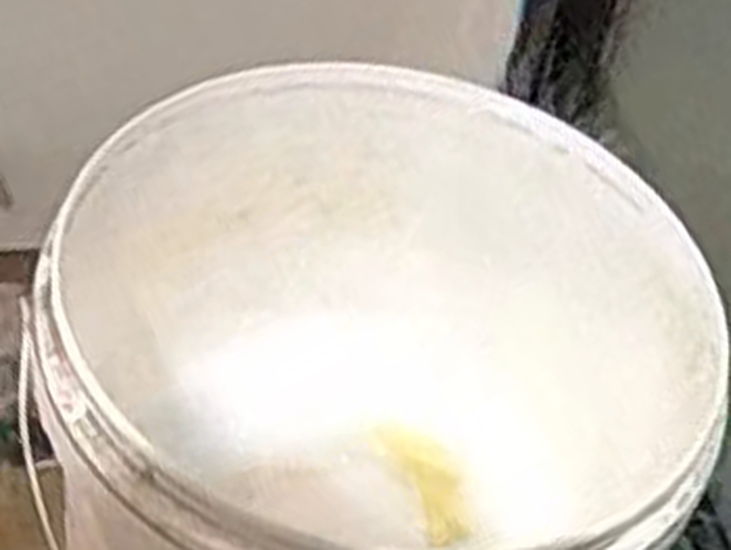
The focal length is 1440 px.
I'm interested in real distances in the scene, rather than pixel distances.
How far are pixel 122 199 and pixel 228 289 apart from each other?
0.295 ft

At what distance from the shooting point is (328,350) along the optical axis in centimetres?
82.1

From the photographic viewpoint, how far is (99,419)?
575 millimetres

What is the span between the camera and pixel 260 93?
2.391 ft

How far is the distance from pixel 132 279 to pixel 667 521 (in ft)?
1.074

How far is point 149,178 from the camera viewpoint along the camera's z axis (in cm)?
74.2

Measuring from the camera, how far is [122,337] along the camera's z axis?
31.43 inches

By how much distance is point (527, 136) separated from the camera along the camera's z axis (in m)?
0.732

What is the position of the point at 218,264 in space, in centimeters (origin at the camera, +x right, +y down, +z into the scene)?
(-8.2, -0.6, 79.1)

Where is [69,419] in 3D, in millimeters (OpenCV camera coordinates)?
(-120, 59, 579)

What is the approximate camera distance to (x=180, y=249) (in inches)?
30.64

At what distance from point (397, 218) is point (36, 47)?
1.931ft

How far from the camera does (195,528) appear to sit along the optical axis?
55.3cm

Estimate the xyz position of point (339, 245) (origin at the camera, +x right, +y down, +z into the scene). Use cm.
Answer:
(-1.5, -1.6, 79.7)

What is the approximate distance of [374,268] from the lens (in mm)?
801
